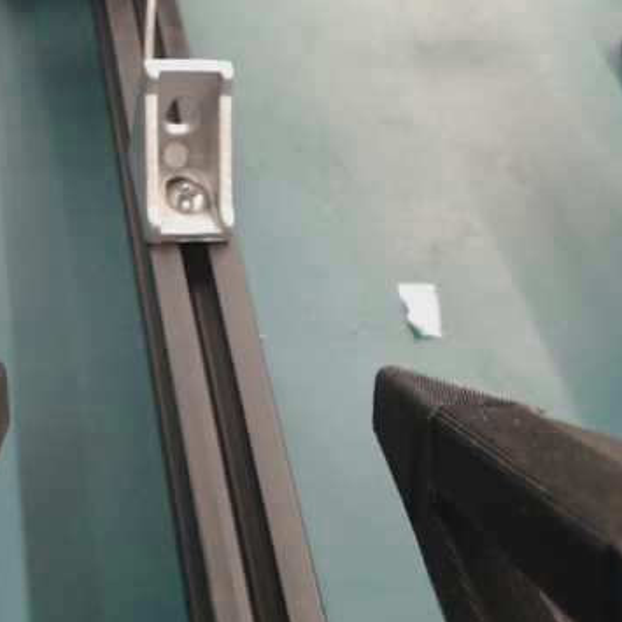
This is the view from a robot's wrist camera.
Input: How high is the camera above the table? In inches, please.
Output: 8.1 inches
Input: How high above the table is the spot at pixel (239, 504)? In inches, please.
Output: 1.3 inches
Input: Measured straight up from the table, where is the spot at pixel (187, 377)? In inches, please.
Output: 1.4 inches
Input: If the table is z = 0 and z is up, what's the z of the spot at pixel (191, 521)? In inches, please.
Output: 1.3 inches
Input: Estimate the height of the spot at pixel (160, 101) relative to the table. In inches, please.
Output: 2.2 inches
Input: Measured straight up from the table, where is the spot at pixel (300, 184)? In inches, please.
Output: 0.0 inches
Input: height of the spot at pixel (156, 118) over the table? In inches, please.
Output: 2.1 inches
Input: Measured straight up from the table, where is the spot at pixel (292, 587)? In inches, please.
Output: 1.5 inches
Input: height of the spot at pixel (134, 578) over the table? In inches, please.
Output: 0.0 inches
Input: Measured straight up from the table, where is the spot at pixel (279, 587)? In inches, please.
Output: 1.4 inches
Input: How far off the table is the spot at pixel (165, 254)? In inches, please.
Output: 1.4 inches
